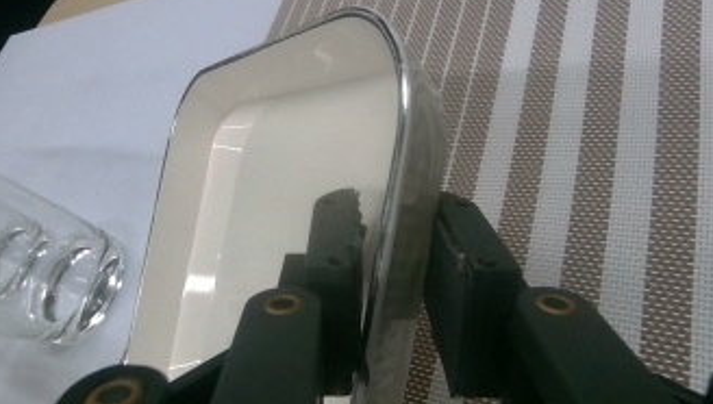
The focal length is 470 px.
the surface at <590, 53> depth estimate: 18.2 centimetres
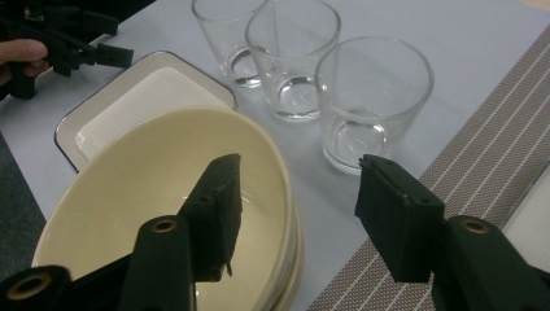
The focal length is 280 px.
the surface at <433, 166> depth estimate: 23.0 centimetres
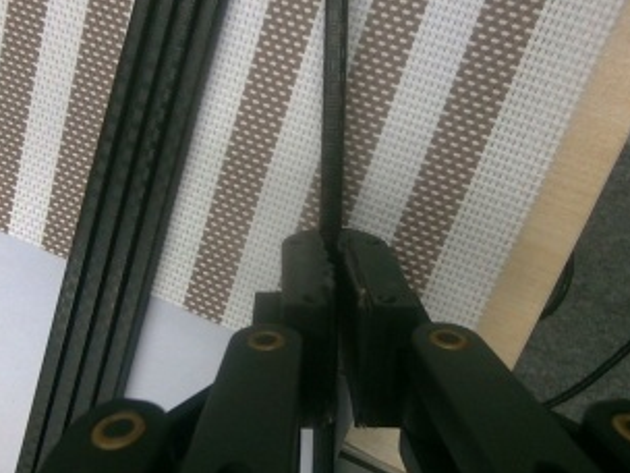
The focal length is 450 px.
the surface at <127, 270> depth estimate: 11.9 centimetres
